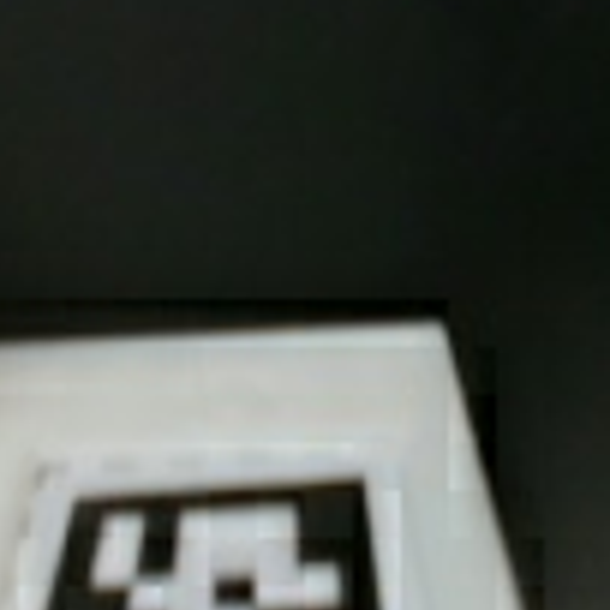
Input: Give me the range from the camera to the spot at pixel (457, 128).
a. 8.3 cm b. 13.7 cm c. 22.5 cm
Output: a. 8.3 cm
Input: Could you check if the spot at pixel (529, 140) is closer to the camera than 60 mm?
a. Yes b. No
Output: b. No
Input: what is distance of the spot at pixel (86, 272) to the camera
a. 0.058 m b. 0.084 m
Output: b. 0.084 m
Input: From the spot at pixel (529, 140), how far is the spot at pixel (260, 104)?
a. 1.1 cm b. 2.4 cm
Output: b. 2.4 cm
